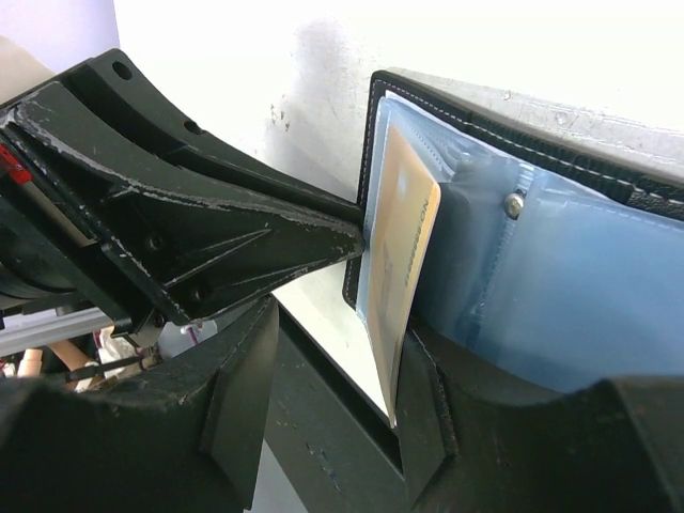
What's the range from the camera to the point at (62, 27)?
A: 54.8 cm B: 8.1 cm C: 29.0 cm D: 15.4 cm
A

What's the range from the camera to the point at (129, 127)?
A: 8.0 cm B: 16.0 cm
B

What's the range from the camera to the point at (298, 106)?
A: 20.8 cm B: 10.5 cm
A

What's the range from the camera to the point at (451, 190)?
A: 24.7 cm B: 12.6 cm
B

What's the range from the camera to the point at (530, 295)?
A: 2.4 cm B: 1.1 cm C: 11.3 cm D: 5.2 cm
C

What's the range from the camera to the point at (549, 246)?
A: 5.6 cm B: 10.5 cm
B

